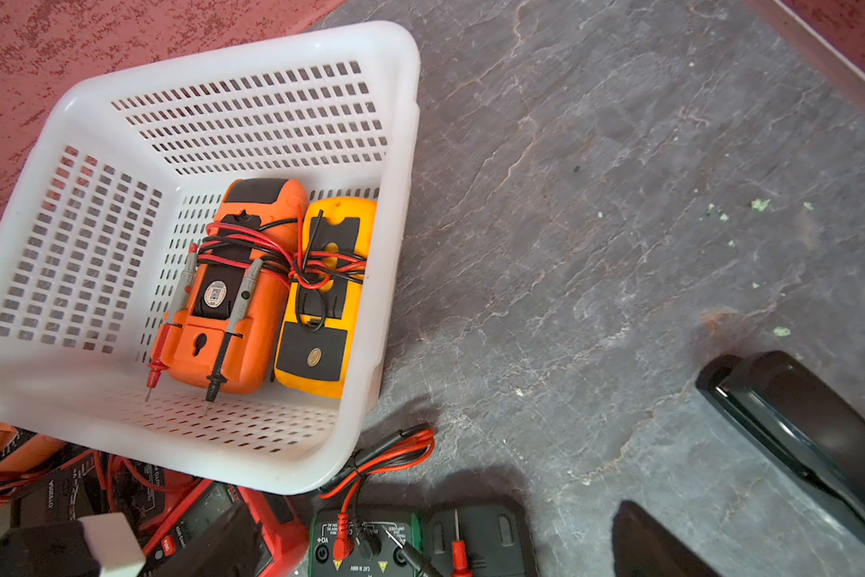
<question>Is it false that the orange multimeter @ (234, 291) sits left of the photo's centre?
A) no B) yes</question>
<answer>A</answer>
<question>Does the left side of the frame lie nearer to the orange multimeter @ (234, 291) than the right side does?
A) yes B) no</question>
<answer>A</answer>
